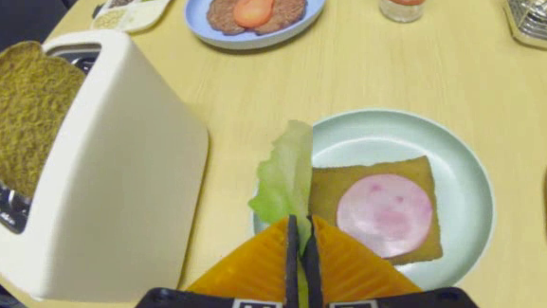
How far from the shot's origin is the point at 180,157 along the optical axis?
0.25m

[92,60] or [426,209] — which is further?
[426,209]

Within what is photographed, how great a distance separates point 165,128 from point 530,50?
459 millimetres

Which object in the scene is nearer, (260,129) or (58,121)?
(58,121)

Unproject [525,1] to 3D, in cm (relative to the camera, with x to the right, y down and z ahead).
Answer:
(33.5, -20.9, 24.8)

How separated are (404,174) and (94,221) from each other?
0.768ft

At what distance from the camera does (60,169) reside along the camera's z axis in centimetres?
13.5

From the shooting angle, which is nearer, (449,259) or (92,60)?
(92,60)

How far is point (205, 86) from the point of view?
347 mm

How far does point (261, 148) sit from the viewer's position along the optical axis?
11.82 inches

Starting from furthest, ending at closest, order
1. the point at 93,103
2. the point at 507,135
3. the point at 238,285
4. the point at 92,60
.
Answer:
the point at 507,135
the point at 92,60
the point at 93,103
the point at 238,285

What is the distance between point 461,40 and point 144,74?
373 millimetres

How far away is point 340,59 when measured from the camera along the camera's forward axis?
334mm

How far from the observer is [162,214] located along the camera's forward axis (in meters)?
0.23

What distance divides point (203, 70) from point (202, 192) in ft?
0.58

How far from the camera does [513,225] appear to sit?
21.5cm

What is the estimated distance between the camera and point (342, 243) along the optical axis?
0.12 metres

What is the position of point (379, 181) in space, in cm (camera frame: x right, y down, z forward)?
(8.5, 2.8, 24.0)

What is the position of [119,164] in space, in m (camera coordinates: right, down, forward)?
(-0.097, 0.013, 0.178)

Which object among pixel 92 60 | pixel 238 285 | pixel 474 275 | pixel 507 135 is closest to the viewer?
pixel 238 285

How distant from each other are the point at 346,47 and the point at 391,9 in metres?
0.09

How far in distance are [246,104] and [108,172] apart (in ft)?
0.63

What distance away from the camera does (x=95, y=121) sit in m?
0.15
